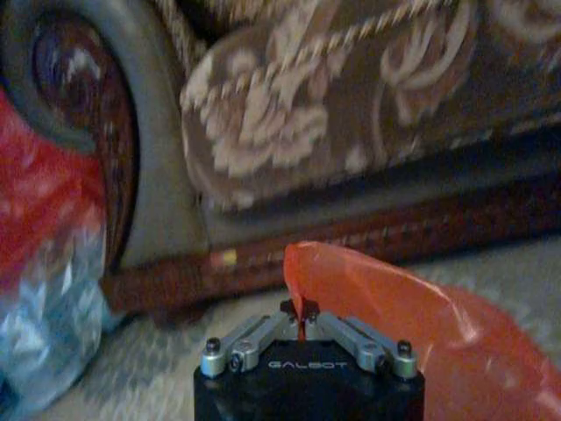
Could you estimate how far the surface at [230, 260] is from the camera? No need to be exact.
0.61 meters or so.
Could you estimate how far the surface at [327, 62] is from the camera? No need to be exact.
0.42 meters or so.
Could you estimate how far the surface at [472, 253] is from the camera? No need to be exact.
0.68 meters or so.
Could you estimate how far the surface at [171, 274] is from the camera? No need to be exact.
0.63 meters or so.
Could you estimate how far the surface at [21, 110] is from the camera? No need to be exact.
0.51 meters or so.
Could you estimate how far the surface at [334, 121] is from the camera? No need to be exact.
0.44 meters or so.
